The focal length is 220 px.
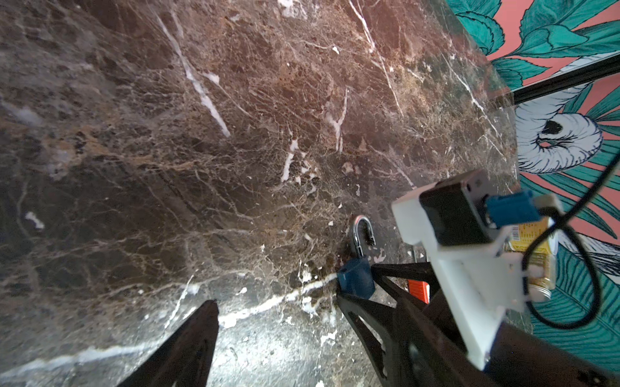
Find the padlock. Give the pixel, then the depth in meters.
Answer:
(355, 276), 0.201 meters

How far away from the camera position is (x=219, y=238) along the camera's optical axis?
154 millimetres

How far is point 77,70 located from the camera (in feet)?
0.399

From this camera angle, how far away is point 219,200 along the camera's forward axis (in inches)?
6.16

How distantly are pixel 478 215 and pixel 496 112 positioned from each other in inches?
22.96

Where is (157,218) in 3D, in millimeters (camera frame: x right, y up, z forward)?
(-91, -19, 135)

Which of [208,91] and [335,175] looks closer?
[208,91]

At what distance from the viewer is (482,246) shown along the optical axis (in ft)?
0.374

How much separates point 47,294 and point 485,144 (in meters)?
0.633

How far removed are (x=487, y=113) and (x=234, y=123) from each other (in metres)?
0.573

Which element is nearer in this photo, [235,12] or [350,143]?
[235,12]

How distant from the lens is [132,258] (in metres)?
0.127

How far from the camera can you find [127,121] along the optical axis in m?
0.132

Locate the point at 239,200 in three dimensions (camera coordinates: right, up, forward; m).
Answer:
(-0.049, -0.010, 0.164)

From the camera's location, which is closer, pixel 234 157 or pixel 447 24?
pixel 234 157

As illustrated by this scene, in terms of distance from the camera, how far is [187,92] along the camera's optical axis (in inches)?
5.98

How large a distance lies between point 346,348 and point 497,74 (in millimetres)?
708

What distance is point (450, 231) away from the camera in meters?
0.116
